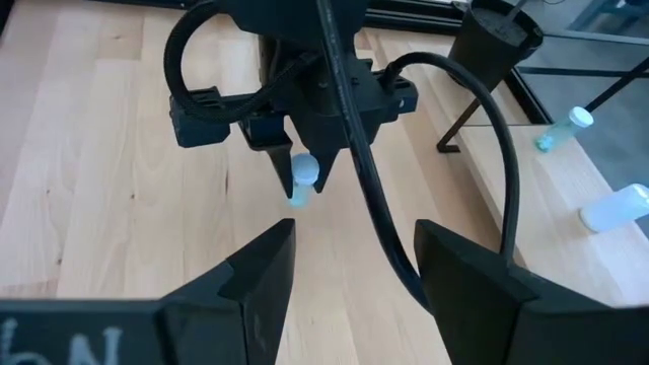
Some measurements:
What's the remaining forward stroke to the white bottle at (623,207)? 22.2 cm.
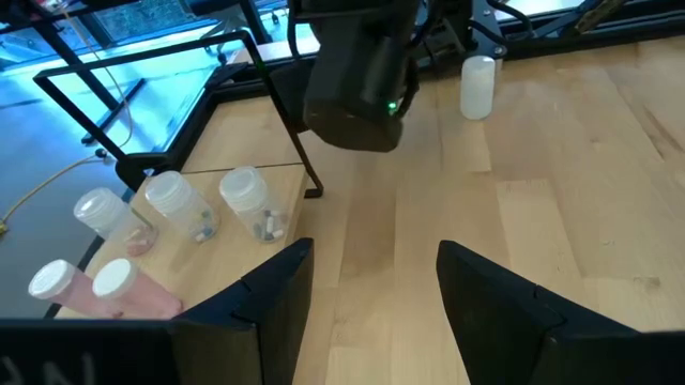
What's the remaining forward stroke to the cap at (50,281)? 9.9 cm.
